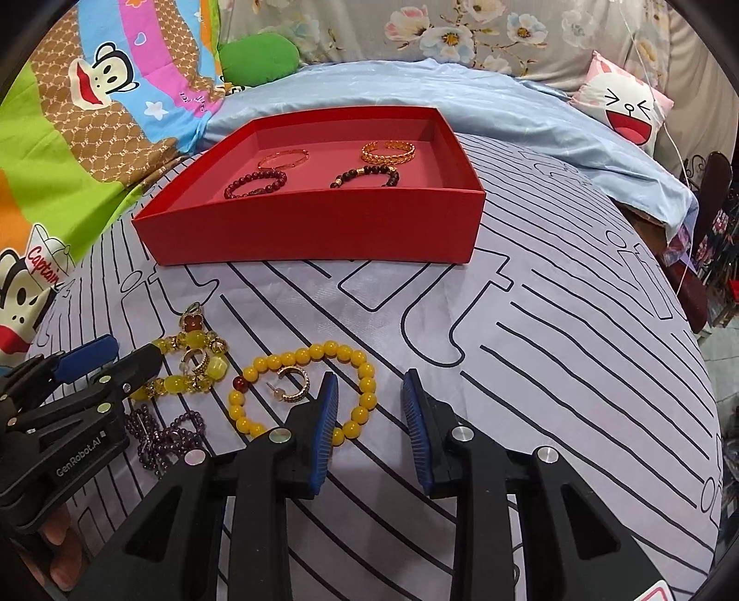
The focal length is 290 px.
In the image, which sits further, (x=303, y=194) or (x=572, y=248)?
(x=572, y=248)

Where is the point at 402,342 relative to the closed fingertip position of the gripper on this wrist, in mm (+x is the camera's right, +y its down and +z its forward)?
(14, -21, 12)

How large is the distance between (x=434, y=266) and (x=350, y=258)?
0.05 m

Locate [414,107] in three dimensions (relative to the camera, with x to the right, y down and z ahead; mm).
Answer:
(53, -244, 277)

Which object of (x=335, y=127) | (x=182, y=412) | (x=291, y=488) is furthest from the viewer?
(x=335, y=127)

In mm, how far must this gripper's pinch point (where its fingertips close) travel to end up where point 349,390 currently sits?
11

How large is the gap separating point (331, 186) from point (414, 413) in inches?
8.03

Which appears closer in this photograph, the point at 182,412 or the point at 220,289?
the point at 182,412

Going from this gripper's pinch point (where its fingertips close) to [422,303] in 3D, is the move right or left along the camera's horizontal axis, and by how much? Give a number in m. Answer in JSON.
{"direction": "right", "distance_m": 0.027}

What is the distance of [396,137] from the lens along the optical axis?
310mm

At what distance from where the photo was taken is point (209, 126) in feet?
1.38

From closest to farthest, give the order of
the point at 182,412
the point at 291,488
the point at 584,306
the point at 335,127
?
the point at 291,488 → the point at 182,412 → the point at 584,306 → the point at 335,127

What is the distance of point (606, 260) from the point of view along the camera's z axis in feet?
0.56

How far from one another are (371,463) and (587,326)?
144 mm

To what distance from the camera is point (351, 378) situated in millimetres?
131

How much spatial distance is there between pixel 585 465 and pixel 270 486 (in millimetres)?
133

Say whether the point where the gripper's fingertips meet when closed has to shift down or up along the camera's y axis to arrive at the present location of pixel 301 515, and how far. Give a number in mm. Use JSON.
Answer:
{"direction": "down", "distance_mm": 47}

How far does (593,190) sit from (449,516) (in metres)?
0.39

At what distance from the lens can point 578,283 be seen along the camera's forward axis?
15.8 cm

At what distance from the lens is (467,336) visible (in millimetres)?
140

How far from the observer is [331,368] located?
134 millimetres

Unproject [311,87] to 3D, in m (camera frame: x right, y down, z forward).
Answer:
(-0.139, -0.525, 0.510)

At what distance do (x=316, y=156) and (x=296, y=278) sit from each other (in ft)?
0.66

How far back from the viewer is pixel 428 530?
3.40 inches

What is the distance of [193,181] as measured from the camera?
0.21 meters

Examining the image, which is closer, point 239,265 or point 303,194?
point 303,194

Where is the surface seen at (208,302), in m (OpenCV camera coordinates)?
(-0.105, -0.006, 0.163)
